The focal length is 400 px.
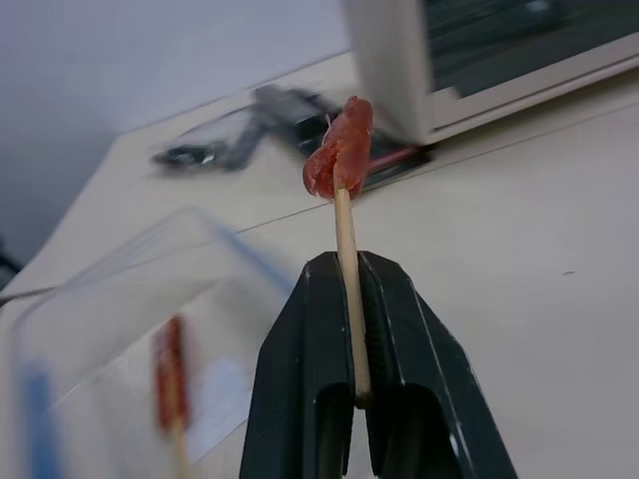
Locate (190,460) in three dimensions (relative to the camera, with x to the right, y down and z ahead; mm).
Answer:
(-68, 121, 209)

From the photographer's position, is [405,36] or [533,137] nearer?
[405,36]

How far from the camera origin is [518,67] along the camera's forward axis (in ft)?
0.943

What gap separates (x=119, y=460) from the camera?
0.720ft

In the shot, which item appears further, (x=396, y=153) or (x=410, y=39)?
(x=396, y=153)

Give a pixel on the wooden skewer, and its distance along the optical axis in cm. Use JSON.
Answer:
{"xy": [347, 260], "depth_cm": 8.9}

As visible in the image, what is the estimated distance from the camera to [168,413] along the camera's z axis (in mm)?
233

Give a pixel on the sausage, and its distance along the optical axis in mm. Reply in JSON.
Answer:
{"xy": [339, 160], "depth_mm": 124}

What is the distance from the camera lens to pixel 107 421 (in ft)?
0.796

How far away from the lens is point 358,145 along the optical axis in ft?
0.429

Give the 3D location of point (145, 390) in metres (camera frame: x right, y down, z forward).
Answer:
(-0.112, 0.100, 0.253)

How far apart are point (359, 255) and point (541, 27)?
28.7cm

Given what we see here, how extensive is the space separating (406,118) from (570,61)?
0.126 meters

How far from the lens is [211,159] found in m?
0.506

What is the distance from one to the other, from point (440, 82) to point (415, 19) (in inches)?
1.95

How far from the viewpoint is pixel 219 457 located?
20.6cm

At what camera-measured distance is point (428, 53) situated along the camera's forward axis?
10.61 inches

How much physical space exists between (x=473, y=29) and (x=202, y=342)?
28.7cm

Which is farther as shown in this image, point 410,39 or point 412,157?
point 412,157
